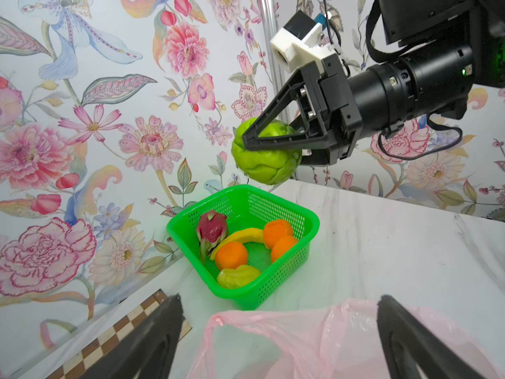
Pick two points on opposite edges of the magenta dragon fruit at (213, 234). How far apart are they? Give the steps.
Real span ≈ 7.5 cm
Edges: (198, 237), (227, 233)
Span in the image = √((227 - 198)² + (237 - 233)²) = 29 px
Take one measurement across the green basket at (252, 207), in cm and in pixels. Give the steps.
Real span ≈ 26.9 cm
Edges: (200, 276), (282, 198)
Span in the image = √((282 - 200)² + (276 - 198)²) = 113 px
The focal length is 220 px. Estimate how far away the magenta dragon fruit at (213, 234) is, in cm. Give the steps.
Depth = focal length × real span / span in the image = 220 × 7.5 / 29 = 56.9 cm
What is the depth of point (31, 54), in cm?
39.3
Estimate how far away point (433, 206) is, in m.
0.655
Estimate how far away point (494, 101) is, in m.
0.484
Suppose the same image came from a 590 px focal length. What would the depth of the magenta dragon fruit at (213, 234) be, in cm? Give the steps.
Depth = focal length × real span / span in the image = 590 × 7.5 / 29 = 152.6 cm
